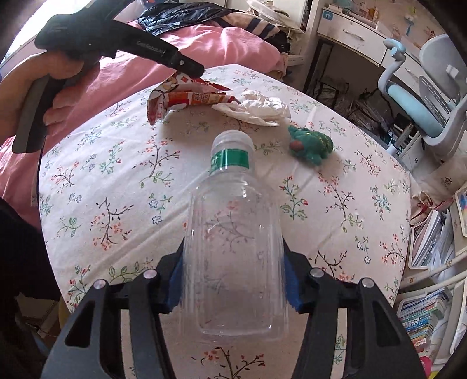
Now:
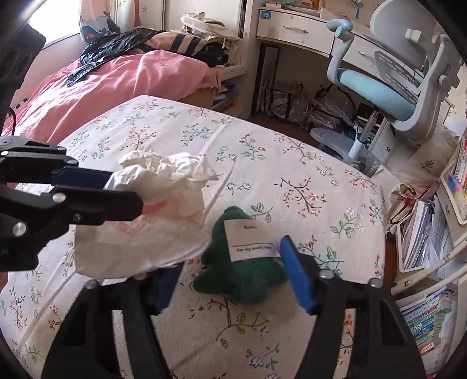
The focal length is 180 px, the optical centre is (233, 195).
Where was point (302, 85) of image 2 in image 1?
[348, 84]
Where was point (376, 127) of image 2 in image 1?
[409, 139]
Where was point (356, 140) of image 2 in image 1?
[391, 145]
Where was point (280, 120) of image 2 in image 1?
hidden
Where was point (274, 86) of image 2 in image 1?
[323, 80]
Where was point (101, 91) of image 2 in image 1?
[195, 51]
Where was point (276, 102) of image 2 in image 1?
[324, 95]
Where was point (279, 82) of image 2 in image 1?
[328, 77]
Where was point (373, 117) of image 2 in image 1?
[408, 129]
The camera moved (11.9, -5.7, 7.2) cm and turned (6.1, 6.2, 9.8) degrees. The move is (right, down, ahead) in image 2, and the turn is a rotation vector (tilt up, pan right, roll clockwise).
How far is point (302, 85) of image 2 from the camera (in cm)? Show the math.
In image 1: (348, 84)
Lens distortion: too large to triangulate
Depth ≈ 116.6 cm
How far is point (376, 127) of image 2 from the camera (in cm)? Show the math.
In image 1: (409, 139)
Lens distortion: too large to triangulate
Depth ≈ 90.1 cm
